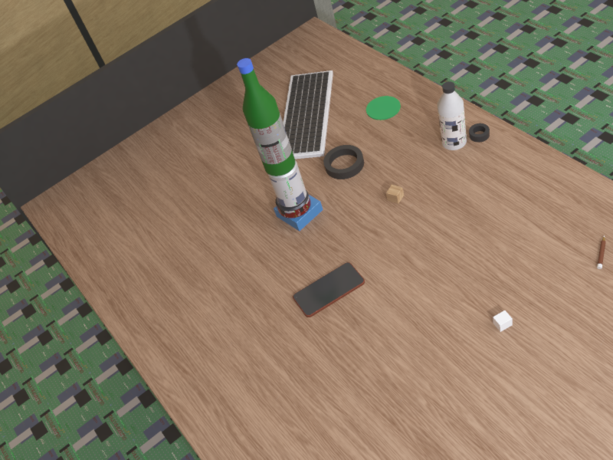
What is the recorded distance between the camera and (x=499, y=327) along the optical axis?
4.990 feet

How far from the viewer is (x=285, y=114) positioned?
6.976ft

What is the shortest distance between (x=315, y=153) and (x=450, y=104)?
39.4 cm

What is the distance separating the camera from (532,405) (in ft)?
4.64

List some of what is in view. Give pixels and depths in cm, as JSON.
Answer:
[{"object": "can", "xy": [289, 188], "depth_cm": 175.1}, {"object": "bottle", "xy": [265, 123], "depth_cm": 160.5}]

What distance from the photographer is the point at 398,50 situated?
3553mm

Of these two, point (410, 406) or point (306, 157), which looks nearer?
point (410, 406)

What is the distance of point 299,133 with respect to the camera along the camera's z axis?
205.5cm

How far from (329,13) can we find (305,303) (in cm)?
224.0

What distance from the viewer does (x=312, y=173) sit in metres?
1.96

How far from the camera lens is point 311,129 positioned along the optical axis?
2.05m

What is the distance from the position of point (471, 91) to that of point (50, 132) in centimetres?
189.5

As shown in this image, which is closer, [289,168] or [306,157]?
[289,168]

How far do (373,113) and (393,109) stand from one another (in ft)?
0.19

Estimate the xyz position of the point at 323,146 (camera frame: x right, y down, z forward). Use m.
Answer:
(0.047, -0.227, 2.003)

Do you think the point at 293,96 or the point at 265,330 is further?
the point at 293,96

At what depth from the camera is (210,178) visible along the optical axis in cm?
204.3

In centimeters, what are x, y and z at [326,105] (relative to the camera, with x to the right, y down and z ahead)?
(5.6, -35.8, 211.2)
